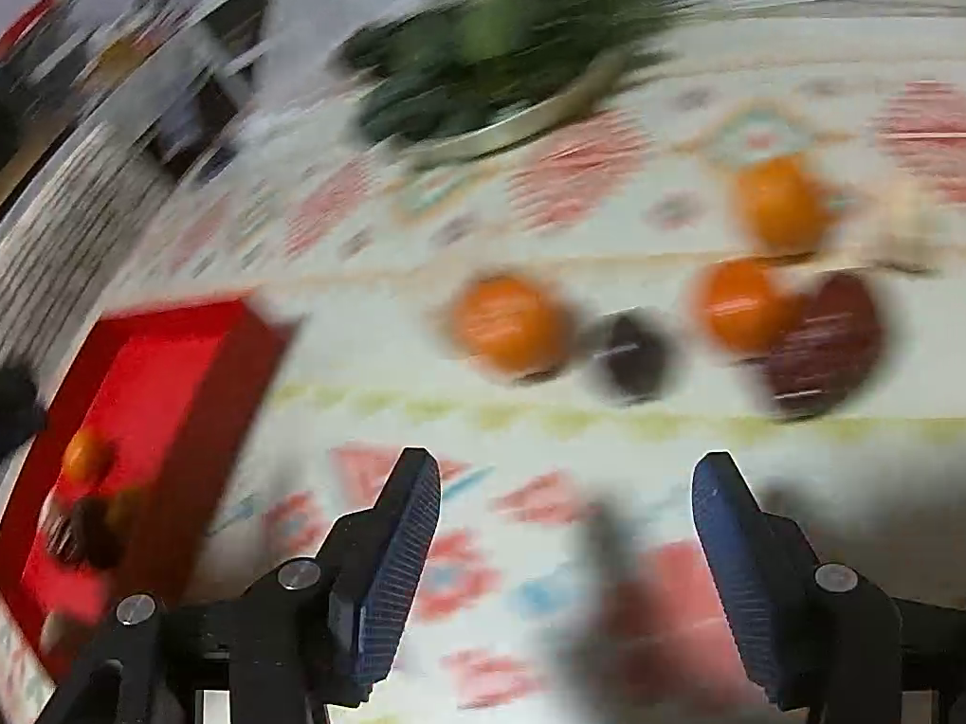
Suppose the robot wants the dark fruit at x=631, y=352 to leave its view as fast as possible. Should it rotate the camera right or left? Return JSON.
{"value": "left"}
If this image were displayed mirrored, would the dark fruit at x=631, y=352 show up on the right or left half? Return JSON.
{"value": "left"}
